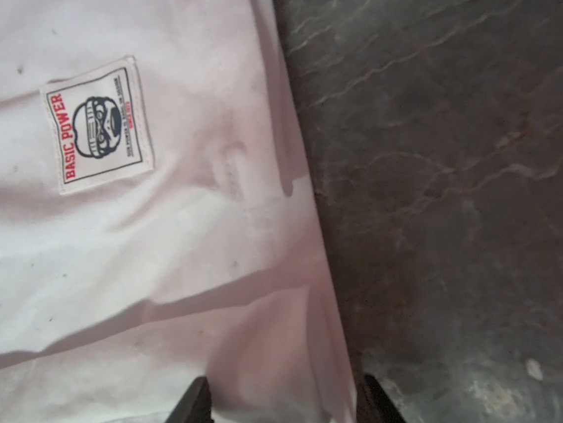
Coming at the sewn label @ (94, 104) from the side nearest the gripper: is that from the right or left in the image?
right
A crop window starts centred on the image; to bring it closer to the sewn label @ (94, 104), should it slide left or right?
left
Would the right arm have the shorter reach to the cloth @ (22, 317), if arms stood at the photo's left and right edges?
no
